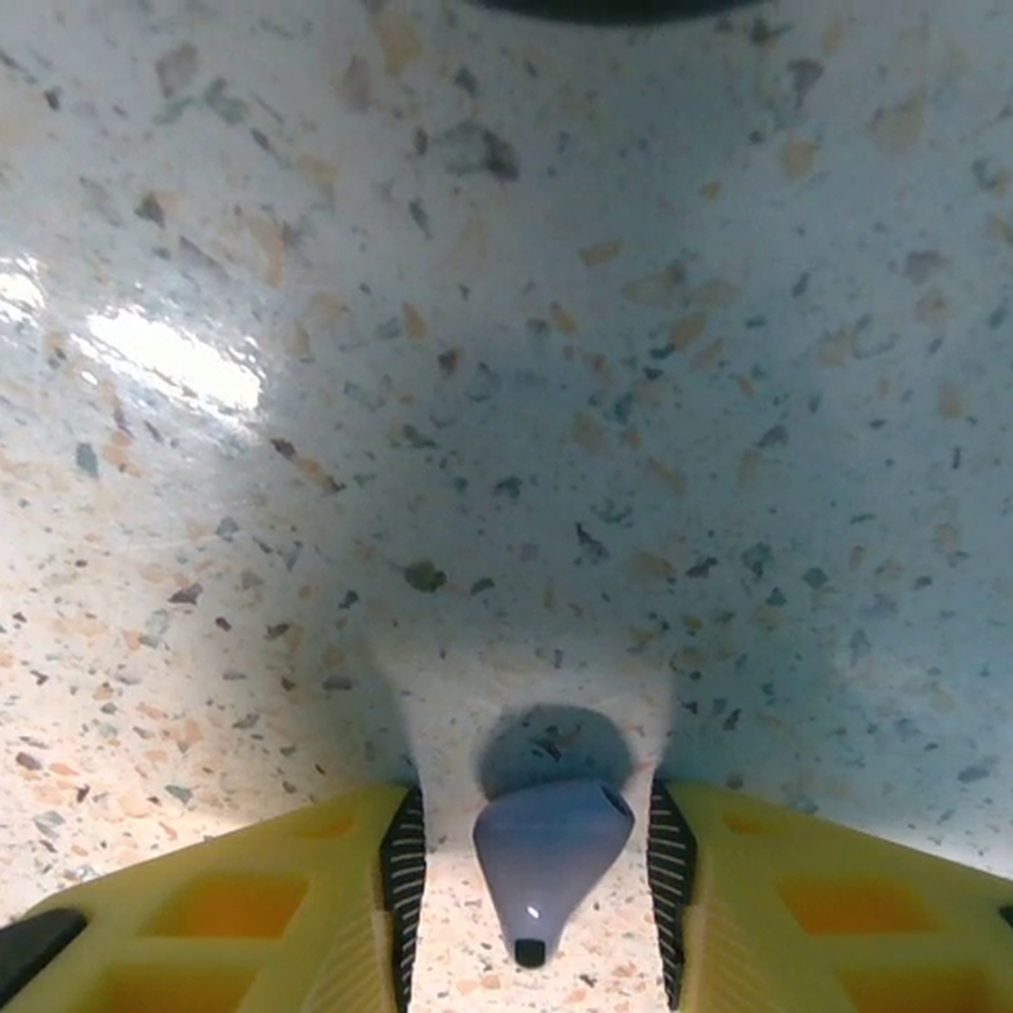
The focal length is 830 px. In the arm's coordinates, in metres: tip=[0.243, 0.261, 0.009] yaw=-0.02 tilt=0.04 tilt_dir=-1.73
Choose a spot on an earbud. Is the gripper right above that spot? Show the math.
Earbud: at (549, 838)
Going straight down, the gripper lands at: (534, 821)
Error right in the image ~ 0.002 m
Error up in the image ~ 0.007 m (as if seen from straight overhead; perspective puts the point's pixel below the landing spot)
Image right, in the arm's axes = (cos(yaw), sin(yaw)) = (cos(-0.02), sin(-0.02)) = (1.000, -0.020)
Image up, in the arm's axes = (-sin(yaw), cos(yaw)) = (0.020, 1.000)
Move = error right * image right + error up * image up = 0.002 * (1.000, -0.020) + 0.007 * (0.020, 1.000) = (0.002, 0.007) m
Target = tip + move = (0.243, 0.261) + (0.002, 0.007) = (0.245, 0.268) m
Distance to move = sqrt(0.002**2 + 0.007**2) = 0.007 m
Lined up (within 0.02 m)? 0.007 < 0.02, so yes
